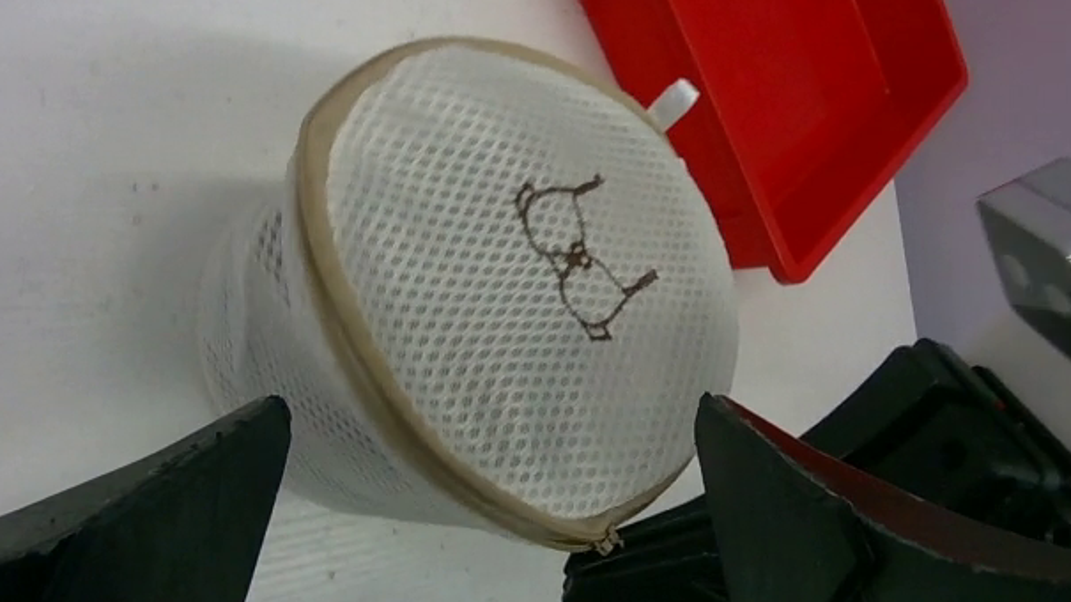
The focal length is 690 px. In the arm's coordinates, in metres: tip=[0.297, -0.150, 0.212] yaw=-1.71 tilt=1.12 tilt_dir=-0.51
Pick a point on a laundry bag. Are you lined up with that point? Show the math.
Laundry bag: pixel (510, 284)
Spot straight below the gripper: (415, 401)
Gap right in the picture ≈ 0.030 m
Gap up in the picture ≈ 0.034 m
Picture right, in the arm's axes = (cos(yaw), sin(yaw)) = (cos(-1.71), sin(-1.71)) = (-0.139, -0.990)
Picture up, in the arm's axes = (-sin(yaw), cos(yaw)) = (0.990, -0.139)
Move = gap right * picture right + gap up * picture up = 0.030 * (-0.139, -0.990) + 0.034 * (0.990, -0.139) = (0.029, -0.034) m
Goal = tip + move = (0.297, -0.150) + (0.029, -0.034) = (0.326, -0.184) m
Length of the move = sqrt(0.029^2 + (-0.034)^2) = 0.045 m
Lined up (within 0.02 m)? 0.045 >= 0.02, so no
